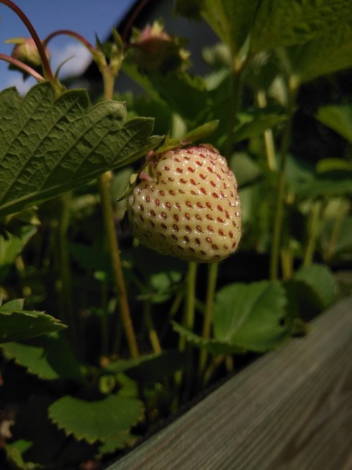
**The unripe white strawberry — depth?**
20.4cm

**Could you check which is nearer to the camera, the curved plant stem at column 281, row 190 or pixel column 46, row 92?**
pixel column 46, row 92

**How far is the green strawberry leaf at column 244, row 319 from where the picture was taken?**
31.0cm

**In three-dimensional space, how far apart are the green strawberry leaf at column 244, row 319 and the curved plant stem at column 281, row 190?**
6.5cm

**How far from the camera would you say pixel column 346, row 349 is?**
32.2cm

